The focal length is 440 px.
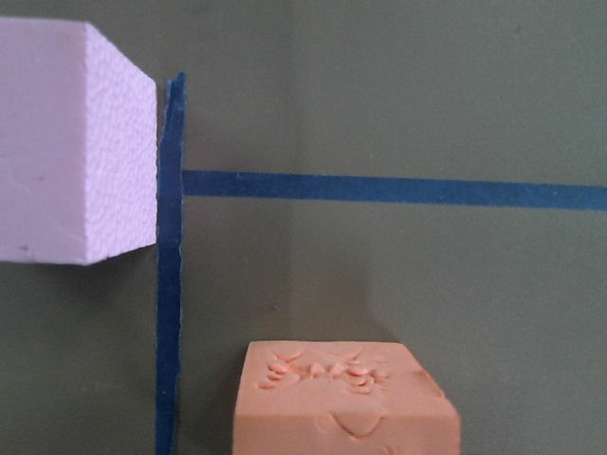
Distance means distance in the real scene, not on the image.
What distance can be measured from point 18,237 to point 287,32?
115mm

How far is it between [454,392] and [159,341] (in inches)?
4.71

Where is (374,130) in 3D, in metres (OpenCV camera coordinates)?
(0.027, -0.038, 0.170)

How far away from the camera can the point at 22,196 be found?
10.8cm

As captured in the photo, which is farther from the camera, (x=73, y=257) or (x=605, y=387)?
(x=605, y=387)

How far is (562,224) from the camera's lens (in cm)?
17.6

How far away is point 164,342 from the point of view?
0.171 meters

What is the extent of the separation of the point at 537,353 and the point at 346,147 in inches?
4.50

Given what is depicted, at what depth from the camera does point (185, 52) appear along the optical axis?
0.538 ft

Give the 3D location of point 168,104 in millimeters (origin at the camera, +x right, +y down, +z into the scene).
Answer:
(-51, -47, 165)

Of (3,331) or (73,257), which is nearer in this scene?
(73,257)

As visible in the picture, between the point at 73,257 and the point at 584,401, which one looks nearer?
the point at 73,257

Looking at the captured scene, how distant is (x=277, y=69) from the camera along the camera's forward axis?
0.546ft

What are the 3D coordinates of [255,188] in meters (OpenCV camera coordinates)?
(-0.018, -0.016, 0.169)

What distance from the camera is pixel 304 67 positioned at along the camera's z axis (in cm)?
16.7

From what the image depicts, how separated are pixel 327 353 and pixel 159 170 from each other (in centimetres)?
9.3

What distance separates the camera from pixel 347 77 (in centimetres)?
16.8

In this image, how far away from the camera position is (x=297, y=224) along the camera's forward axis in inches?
6.72

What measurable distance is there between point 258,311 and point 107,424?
74 mm

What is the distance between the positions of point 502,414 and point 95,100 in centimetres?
18.6

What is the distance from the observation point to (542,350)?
17.9 cm
